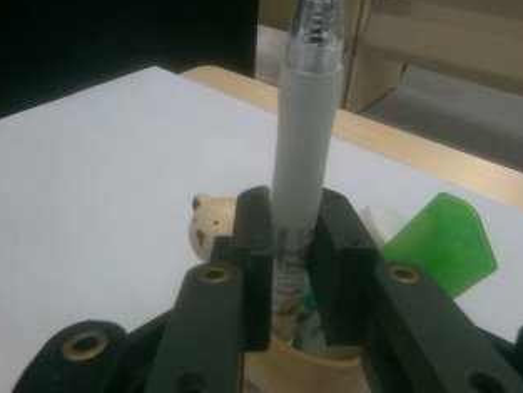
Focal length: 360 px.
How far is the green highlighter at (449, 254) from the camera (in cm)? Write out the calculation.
Actual size ≈ 1.8 cm
Edge pixels: (415, 218), (475, 281)
Apparent size = √((475 − 415)² + (281 − 218)²) = 87 px
Depth = focal length × actual size ÷ apparent size = 360 × 1.8 ÷ 87 = 7.4 cm
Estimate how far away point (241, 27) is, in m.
1.219
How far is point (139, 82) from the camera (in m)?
0.456
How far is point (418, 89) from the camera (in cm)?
210.9
